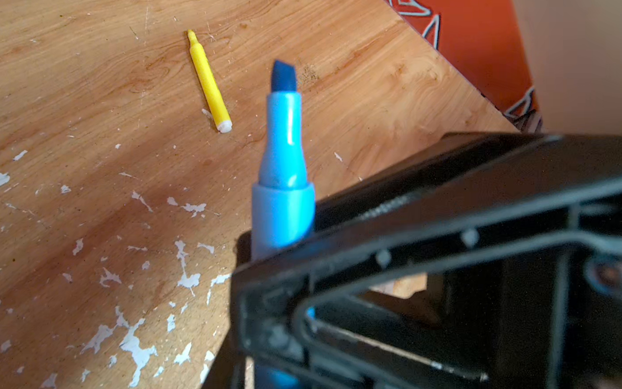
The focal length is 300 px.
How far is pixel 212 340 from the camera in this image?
0.23m

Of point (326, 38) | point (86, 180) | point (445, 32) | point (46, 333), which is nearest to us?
point (46, 333)

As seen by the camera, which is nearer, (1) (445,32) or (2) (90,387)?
(2) (90,387)

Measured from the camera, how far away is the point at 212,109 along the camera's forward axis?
0.911ft

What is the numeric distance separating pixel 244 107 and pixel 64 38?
0.18 m

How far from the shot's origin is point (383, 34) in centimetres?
45.1

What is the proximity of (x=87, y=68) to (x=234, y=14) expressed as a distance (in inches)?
7.09

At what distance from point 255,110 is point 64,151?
176mm

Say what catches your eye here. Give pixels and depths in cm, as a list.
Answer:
- yellow pen [209, 85]: 28.1 cm

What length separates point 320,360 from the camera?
0.07 m

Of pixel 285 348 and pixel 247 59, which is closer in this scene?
pixel 285 348

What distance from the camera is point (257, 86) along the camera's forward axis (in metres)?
0.32

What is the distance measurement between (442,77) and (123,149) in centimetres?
44.8

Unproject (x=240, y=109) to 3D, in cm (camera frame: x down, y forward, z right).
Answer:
(-8.4, 30.2, -7.5)

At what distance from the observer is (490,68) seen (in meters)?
0.55

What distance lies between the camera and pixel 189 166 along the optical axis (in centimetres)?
25.9

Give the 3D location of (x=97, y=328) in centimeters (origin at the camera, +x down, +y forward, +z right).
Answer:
(8.6, 19.7, -14.8)

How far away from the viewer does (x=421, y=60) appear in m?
0.47
